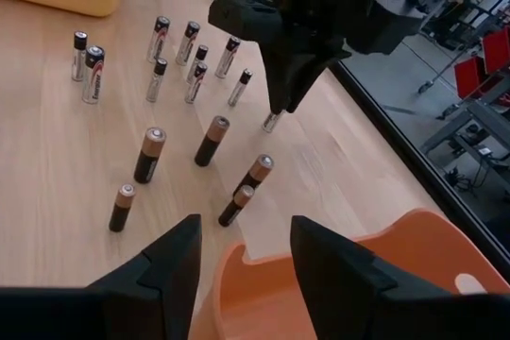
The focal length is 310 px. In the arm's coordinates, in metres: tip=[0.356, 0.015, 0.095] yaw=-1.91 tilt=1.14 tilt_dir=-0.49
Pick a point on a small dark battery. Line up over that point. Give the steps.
Small dark battery: at (243, 195)
Spot straight below the gripper: (228, 252)
Offset right in the image: about 0.026 m
Offset up in the image: about 0.068 m
Image right, in the arm's axes = (cos(yaw), sin(yaw)) = (cos(-1.91), sin(-1.91)) = (-0.333, -0.943)
Image up, in the arm's axes = (-sin(yaw), cos(yaw)) = (0.943, -0.333)
Move = offset right * image right + offset up * image up = 0.026 * (-0.333, -0.943) + 0.068 * (0.943, -0.333) = (0.055, -0.047) m
Target = tip + move = (0.356, 0.015) + (0.055, -0.047) = (0.411, -0.032) m
Length of the move = sqrt(0.055^2 + (-0.047)^2) = 0.072 m
Lined up already (within 0.02 m)? 0.072 >= 0.02, so no
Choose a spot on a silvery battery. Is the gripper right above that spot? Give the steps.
Silvery battery: at (193, 28)
Spot straight below the gripper: (228, 252)
Offset right in the image: about -0.027 m
Offset up in the image: about 0.259 m
Image right, in the arm's axes = (cos(yaw), sin(yaw)) = (cos(-1.91), sin(-1.91)) = (-0.333, -0.943)
Image up, in the arm's axes = (-sin(yaw), cos(yaw)) = (0.943, -0.333)
Move = offset right * image right + offset up * image up = -0.027 * (-0.333, -0.943) + 0.259 * (0.943, -0.333) = (0.253, -0.061) m
Target = tip + move = (0.356, 0.015) + (0.253, -0.061) = (0.609, -0.046) m
Length of the move = sqrt(0.253^2 + (-0.061)^2) = 0.260 m
Lined up (within 0.02 m)? 0.260 >= 0.02, so no
